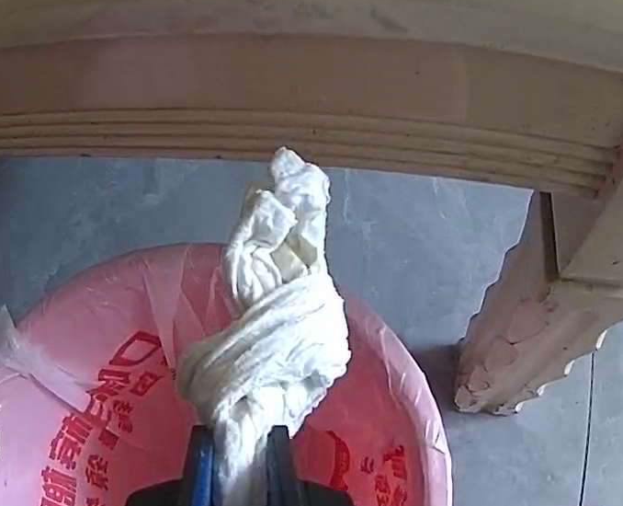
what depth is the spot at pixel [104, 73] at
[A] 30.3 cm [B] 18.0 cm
[B] 18.0 cm
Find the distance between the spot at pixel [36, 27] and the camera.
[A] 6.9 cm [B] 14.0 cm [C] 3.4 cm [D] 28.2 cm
[B] 14.0 cm
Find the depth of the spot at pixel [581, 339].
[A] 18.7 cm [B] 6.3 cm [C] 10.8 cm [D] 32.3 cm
[D] 32.3 cm
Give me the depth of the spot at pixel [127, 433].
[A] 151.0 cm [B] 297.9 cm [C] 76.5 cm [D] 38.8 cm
[D] 38.8 cm
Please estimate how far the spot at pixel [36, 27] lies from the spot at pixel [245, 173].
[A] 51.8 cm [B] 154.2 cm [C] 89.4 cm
[A] 51.8 cm
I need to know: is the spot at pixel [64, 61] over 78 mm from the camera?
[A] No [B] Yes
[B] Yes
